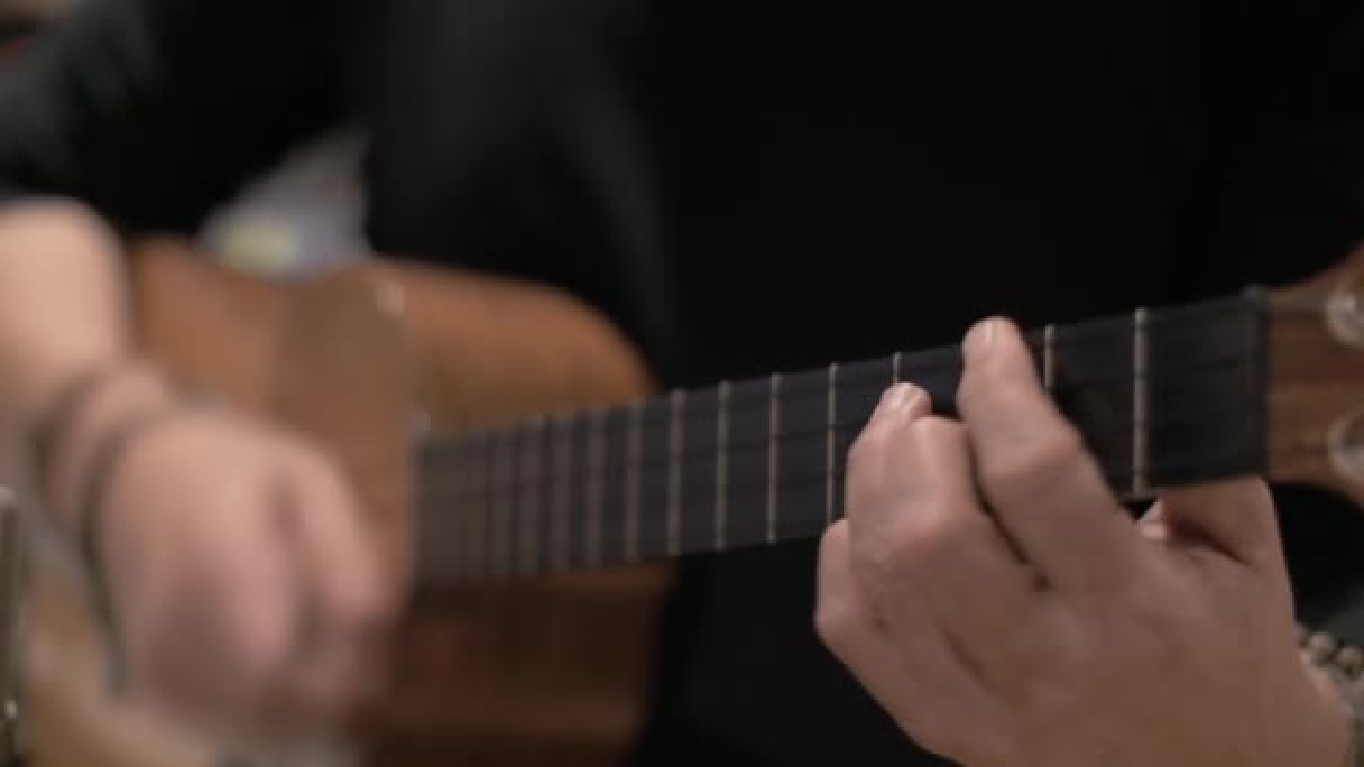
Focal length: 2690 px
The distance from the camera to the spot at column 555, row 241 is 61.0 centimeters.
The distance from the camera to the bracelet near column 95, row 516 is 65.9 centimeters.
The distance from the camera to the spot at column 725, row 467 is 44.9 centimeters.
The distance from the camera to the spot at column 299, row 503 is 60.9 centimeters.
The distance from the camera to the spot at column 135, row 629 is 64.9 centimeters.
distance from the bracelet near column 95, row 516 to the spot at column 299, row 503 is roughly 7.6 centimeters
